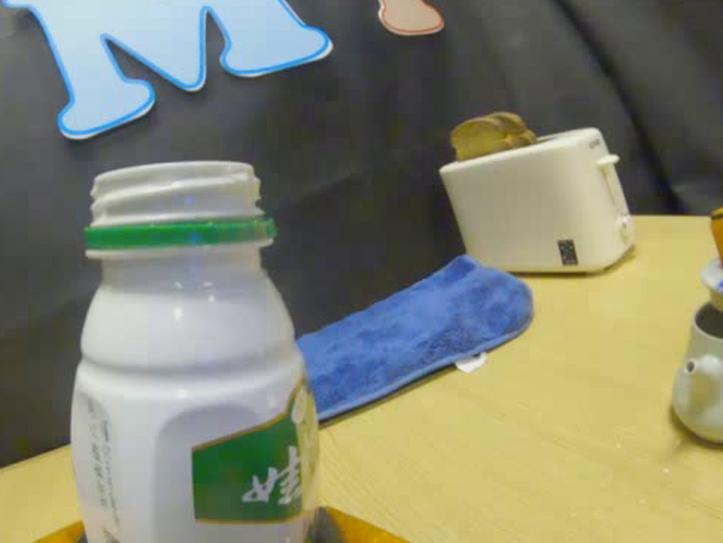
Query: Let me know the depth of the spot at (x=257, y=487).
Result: 3.2 inches
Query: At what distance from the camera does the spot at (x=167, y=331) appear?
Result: 3.1 inches
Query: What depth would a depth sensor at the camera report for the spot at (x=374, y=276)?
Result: 24.8 inches
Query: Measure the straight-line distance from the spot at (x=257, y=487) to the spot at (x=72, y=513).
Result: 15.1 inches
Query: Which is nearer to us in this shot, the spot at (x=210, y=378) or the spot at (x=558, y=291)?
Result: The spot at (x=210, y=378)
